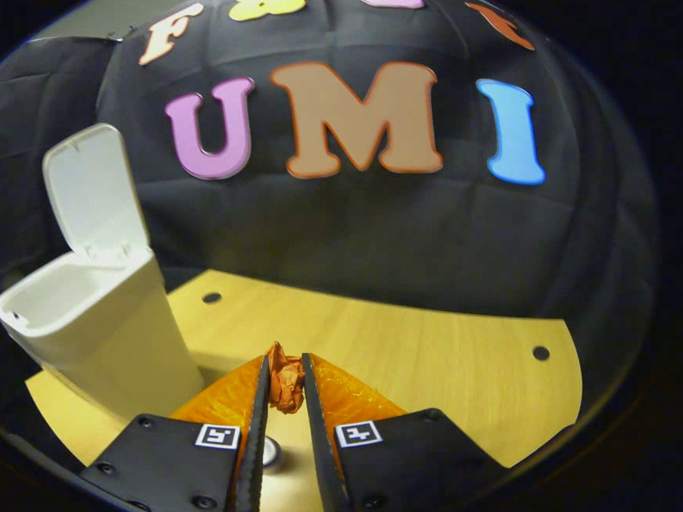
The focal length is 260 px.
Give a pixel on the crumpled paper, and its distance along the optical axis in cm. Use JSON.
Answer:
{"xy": [285, 383], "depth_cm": 11.7}

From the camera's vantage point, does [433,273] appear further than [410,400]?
Yes

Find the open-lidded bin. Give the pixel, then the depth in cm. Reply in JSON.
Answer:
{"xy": [101, 316], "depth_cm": 12.3}

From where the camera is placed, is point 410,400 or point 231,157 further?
point 231,157

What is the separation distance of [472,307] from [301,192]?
21.16 inches

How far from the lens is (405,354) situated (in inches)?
16.44

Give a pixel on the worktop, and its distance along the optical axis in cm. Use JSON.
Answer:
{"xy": [429, 370], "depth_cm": 38.1}

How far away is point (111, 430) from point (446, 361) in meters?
0.571

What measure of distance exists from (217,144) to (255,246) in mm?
315

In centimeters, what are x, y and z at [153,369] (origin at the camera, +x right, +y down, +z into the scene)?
(-18.7, 13.5, 18.7)

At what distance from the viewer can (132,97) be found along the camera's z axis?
40.0 cm

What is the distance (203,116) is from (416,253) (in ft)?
2.107

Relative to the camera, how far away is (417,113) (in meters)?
0.439

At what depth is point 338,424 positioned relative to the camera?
0.075m

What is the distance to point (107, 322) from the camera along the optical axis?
0.426ft

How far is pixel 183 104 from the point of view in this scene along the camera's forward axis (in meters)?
0.467

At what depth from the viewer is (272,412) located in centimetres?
28.6

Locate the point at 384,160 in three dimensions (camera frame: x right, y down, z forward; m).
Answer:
(0.098, -0.220, 0.496)

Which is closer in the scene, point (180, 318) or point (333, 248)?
point (180, 318)

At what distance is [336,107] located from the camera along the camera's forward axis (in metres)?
0.459
